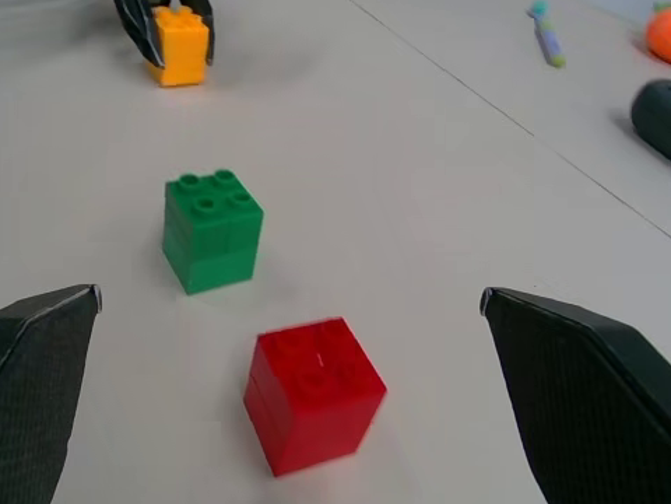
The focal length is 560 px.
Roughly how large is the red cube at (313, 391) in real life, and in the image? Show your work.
True size ≈ 4.6 cm
Edge pixels: (293, 326), (335, 459)
Size in the image = sqrt((335 - 293)^2 + (459 - 326)^2) = 139 px
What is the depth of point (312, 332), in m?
0.181
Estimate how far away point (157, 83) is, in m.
0.374
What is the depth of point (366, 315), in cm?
24.2
